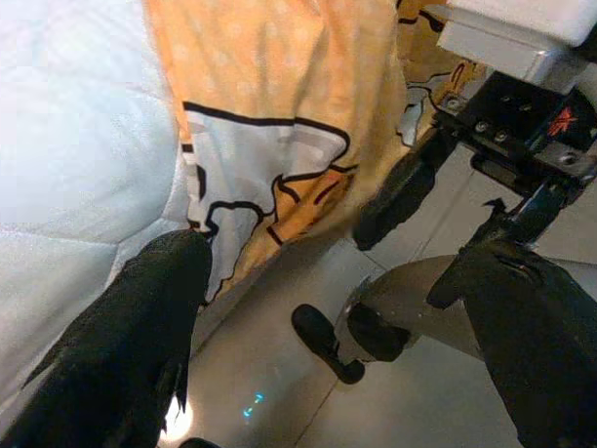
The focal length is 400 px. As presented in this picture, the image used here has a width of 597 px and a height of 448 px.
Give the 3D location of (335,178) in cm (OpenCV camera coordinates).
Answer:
(3.7, -4.6, 39.7)

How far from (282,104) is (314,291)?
56.6 cm

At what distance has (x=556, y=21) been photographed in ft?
0.391

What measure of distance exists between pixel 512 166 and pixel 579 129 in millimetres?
33

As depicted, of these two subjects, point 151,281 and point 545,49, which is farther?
point 545,49

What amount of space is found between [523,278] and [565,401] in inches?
0.89

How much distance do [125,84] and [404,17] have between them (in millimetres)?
301

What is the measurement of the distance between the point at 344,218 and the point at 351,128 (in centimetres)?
15.3

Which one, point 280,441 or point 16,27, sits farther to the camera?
point 280,441

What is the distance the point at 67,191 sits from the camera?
0.749 ft

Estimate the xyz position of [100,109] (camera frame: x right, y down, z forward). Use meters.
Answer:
(-0.122, -0.070, 0.244)

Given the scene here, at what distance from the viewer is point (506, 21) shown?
129mm

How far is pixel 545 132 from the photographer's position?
174 mm

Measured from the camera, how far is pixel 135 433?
64 millimetres

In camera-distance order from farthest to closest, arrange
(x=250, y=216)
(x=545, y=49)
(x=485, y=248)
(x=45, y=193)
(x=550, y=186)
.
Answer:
1. (x=250, y=216)
2. (x=45, y=193)
3. (x=550, y=186)
4. (x=545, y=49)
5. (x=485, y=248)

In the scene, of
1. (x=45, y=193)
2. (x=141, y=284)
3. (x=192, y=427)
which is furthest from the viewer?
(x=192, y=427)

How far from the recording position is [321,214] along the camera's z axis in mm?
438

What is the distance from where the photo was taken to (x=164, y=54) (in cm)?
26.8

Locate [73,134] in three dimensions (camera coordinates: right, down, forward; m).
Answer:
(-0.133, -0.053, 0.234)

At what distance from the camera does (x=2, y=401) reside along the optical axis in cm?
22.6

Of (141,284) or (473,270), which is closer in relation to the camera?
(141,284)

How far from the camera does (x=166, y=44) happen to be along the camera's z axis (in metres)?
0.269

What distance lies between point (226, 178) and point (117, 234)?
8.9cm
